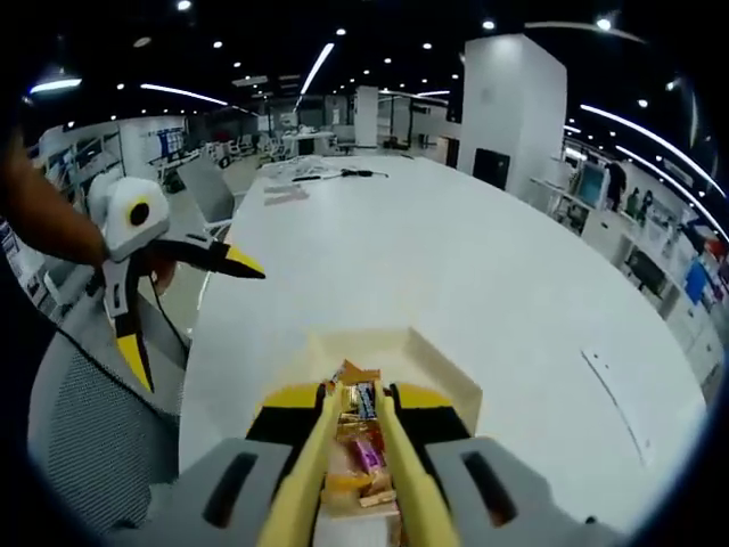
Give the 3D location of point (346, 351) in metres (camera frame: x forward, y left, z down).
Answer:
(0.273, 0.016, 0.084)

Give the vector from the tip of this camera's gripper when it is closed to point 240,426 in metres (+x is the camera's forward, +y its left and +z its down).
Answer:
(0.068, 0.137, 0.099)

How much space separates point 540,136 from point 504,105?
0.56 m

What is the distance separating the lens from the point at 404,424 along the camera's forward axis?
0.07m

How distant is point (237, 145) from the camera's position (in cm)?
520.5

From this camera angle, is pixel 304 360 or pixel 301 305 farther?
pixel 301 305

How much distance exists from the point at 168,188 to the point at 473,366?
19.824 feet

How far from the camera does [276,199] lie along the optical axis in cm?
73.2

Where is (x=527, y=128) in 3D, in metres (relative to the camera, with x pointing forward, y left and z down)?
(1.748, -1.845, -1.672)

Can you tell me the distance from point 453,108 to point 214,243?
3.77 metres

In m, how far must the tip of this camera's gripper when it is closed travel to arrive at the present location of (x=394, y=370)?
0.14

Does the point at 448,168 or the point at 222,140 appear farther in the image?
the point at 222,140

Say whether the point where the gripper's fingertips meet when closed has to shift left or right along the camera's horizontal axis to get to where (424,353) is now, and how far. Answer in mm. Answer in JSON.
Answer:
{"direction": "right", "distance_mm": 62}

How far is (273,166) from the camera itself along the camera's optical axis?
3.736 ft

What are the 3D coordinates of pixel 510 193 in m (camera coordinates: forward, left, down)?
(2.205, -1.708, -0.986)

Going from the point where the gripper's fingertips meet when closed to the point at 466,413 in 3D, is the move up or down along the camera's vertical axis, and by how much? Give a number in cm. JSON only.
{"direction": "down", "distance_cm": 8.0}

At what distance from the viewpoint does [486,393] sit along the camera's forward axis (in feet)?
0.76

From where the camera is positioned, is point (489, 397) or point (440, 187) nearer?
point (489, 397)

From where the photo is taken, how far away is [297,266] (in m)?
0.43

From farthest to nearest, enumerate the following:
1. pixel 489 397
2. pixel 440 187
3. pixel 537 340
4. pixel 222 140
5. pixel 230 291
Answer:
pixel 222 140
pixel 440 187
pixel 230 291
pixel 537 340
pixel 489 397

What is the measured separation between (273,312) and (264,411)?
27.4cm

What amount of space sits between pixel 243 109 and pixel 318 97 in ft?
6.86

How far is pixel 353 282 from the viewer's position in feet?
1.30

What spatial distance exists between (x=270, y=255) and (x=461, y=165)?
3.18 metres

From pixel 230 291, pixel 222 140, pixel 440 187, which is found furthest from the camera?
pixel 222 140

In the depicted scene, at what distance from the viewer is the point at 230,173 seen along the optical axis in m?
4.42

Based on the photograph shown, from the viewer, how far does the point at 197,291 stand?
1.69 metres
